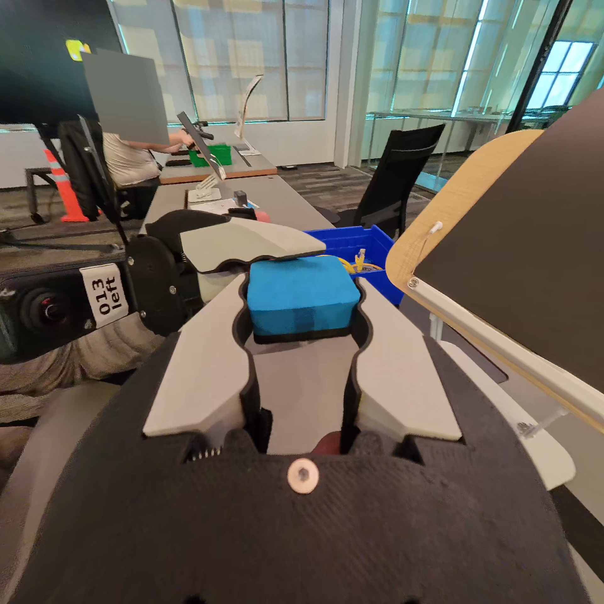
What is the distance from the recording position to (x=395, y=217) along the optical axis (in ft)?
4.96

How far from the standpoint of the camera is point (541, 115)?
4.03m

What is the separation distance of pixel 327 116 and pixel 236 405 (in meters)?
5.66

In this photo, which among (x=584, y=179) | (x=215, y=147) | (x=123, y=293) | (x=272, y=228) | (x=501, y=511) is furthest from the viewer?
(x=215, y=147)

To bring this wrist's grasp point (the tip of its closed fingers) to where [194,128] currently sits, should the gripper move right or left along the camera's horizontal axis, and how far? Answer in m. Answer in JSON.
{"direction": "left", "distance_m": 0.532}

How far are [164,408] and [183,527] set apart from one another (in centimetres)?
3.0

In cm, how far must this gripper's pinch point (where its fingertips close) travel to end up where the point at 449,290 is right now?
21.5

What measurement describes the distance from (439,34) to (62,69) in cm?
532.3

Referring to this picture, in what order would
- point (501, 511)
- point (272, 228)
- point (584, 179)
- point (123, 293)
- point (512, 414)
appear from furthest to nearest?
point (512, 414) → point (584, 179) → point (123, 293) → point (272, 228) → point (501, 511)

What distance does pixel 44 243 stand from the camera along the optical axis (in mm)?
2470

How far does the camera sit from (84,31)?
229.5cm

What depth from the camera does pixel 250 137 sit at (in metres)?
4.35

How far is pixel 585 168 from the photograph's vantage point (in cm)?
25.4

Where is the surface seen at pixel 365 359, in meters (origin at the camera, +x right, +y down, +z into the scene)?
(0.020, 0.018, 0.081)

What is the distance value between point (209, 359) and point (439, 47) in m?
6.45

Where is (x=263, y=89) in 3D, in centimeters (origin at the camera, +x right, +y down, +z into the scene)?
(-63.3, -346.3, 412.9)

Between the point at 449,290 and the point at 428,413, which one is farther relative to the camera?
the point at 449,290

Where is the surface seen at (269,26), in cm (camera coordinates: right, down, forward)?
(-47.9, -404.6, 372.7)

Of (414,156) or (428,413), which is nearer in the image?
(428,413)

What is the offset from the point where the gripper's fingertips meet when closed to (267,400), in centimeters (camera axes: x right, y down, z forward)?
(-5.3, 16.3, 22.7)

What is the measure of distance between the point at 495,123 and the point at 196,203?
17.252ft

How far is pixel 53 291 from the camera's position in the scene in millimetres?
135

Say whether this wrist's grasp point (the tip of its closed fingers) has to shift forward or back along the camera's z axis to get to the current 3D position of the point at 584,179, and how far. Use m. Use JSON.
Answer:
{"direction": "forward", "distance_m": 0.098}

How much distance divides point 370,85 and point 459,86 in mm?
1763

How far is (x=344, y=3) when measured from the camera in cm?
379.6

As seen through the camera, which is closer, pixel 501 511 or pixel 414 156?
pixel 501 511

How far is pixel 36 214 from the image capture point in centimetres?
282.5
